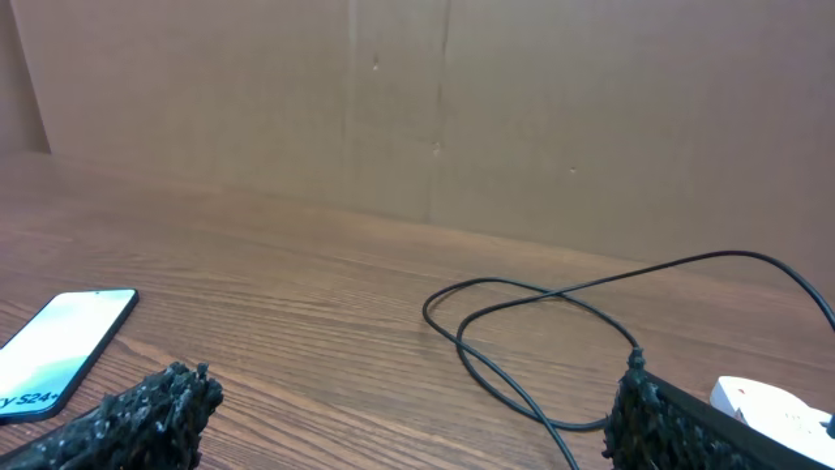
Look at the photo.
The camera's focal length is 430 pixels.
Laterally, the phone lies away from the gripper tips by thirty centimetres left.
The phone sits thirty-four centimetres from the camera.
